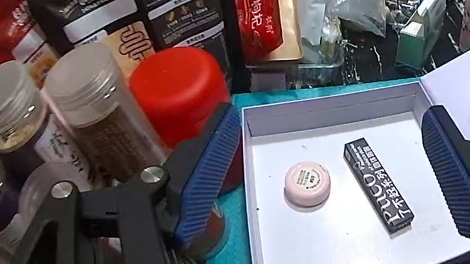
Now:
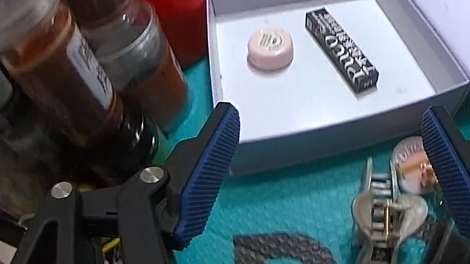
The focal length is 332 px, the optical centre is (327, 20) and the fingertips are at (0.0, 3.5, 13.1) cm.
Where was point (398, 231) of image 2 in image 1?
out of view
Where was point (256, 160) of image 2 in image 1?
out of view
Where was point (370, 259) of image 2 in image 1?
out of view
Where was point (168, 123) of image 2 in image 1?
[205, 254]
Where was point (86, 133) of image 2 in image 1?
out of view
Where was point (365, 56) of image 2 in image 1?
[402, 198]
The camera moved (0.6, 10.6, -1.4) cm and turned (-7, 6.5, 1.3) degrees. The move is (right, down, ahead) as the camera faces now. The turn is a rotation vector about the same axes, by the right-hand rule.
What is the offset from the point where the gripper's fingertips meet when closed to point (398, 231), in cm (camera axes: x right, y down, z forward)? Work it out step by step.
In image 1: out of view, so can't triangulate
Depth by eye ≈ 18.6 cm
Right of the camera ≈ 4.8 cm
Down from the camera ≈ 14.1 cm
From the fingertips = (right, down, depth) - fingertips = (4.8, 14.1, 18.6) - (0.0, 3.5, 13.1) = (4.8, 10.6, 5.5) cm
Would the fingertips close on that exact spot? no
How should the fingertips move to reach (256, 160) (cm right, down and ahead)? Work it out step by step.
In image 1: out of view, so can't triangulate
Depth by eye ≈ 24.9 cm
Right of the camera ≈ -5.7 cm
Down from the camera ≈ 11.4 cm
From the fingertips = (right, down, depth) - fingertips = (-5.7, 11.4, 24.9) - (0.0, 3.5, 13.1) = (-5.7, 7.9, 11.8) cm
Would the fingertips close on that exact spot? no
